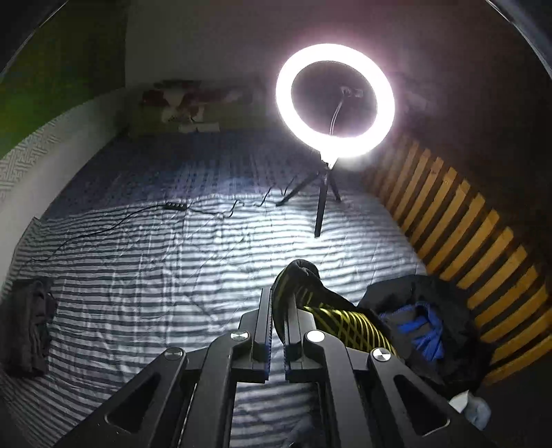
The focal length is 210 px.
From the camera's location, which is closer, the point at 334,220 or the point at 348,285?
the point at 348,285

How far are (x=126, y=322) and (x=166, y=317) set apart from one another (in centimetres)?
9.2

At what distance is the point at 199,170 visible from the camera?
2.368 feet

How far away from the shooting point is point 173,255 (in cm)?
44.4

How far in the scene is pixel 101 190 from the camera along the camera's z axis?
60.3cm

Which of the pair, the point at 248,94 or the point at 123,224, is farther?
the point at 248,94

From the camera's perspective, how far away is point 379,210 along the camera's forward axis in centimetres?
64.1

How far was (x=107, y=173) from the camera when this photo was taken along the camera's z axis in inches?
27.15

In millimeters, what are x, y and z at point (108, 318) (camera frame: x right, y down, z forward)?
(-340, 164, 317)

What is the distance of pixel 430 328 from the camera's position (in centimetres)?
31.2

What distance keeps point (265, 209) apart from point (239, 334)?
0.520 m

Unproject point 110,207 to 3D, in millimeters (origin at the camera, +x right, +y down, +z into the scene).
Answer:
(-534, -102, 540)

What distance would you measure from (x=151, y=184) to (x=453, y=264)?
3.132ft

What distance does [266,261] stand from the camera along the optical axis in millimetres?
461

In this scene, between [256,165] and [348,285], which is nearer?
[348,285]

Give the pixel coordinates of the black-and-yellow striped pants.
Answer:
[304,293]

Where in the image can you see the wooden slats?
(472, 245)

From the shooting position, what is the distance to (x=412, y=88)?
0.514 meters

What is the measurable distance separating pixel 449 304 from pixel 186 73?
1768 mm

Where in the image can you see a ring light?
(335, 100)
